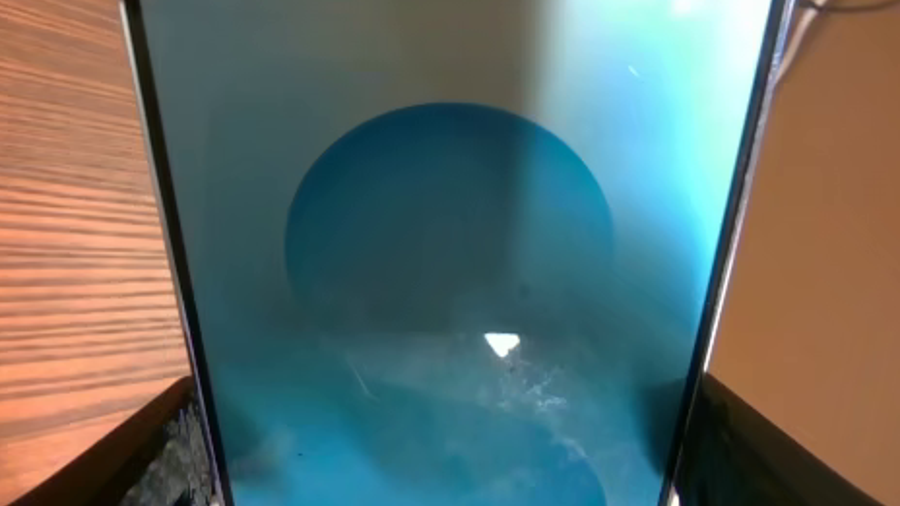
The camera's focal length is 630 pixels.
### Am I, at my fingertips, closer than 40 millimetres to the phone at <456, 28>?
No

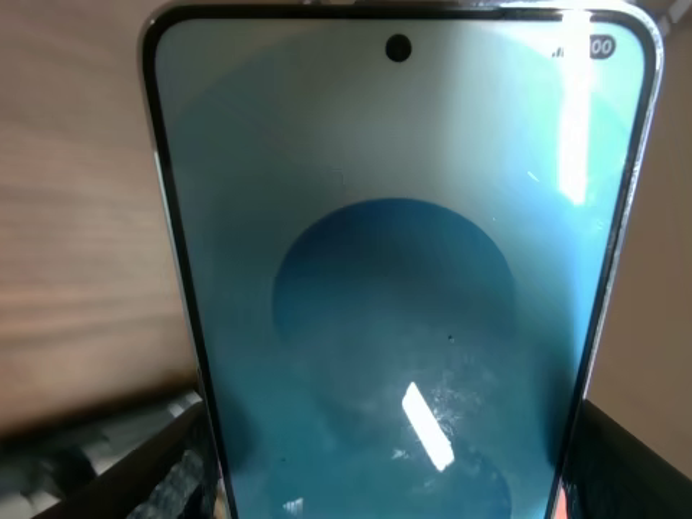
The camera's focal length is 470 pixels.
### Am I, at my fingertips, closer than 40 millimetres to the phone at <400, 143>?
No

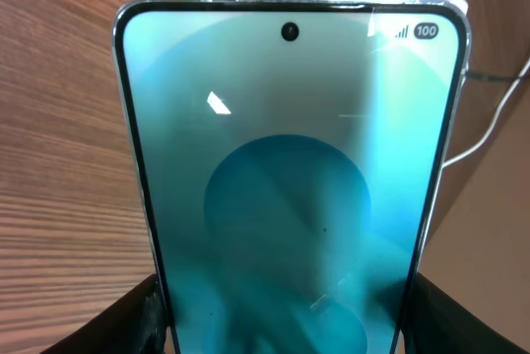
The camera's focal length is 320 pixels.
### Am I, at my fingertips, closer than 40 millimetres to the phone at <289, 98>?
No

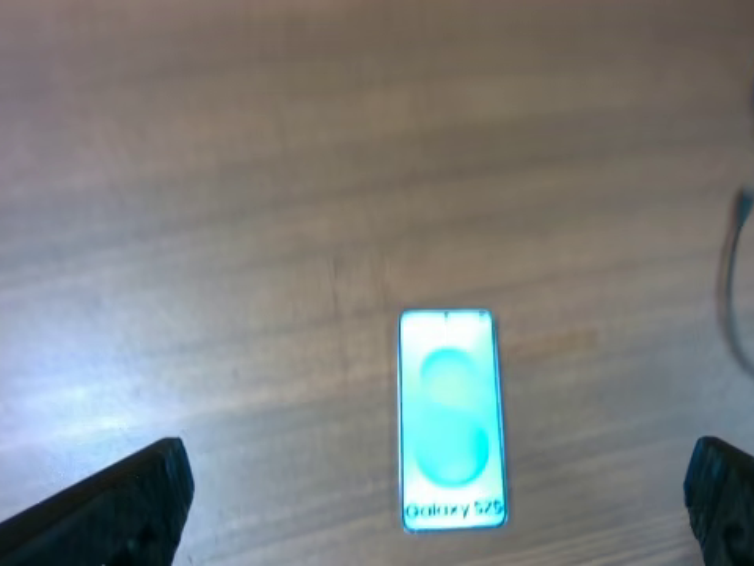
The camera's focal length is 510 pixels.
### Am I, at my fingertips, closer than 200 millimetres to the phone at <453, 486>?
No

